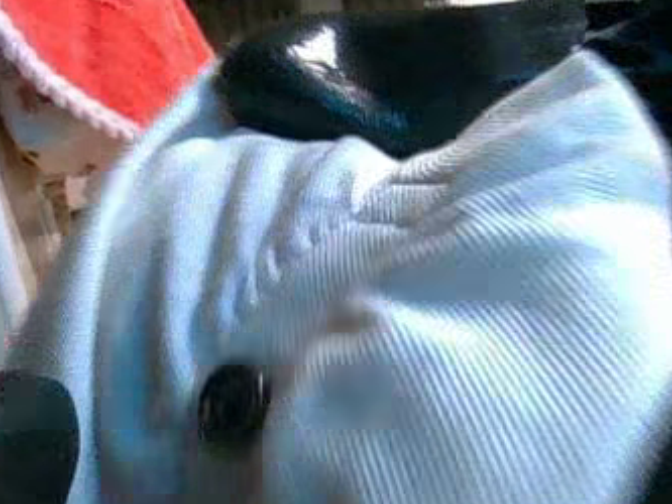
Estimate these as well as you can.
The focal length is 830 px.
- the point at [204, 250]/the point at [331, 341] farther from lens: The point at [204, 250].
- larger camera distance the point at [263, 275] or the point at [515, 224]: The point at [263, 275].
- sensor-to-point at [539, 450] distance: 7.2 centimetres.
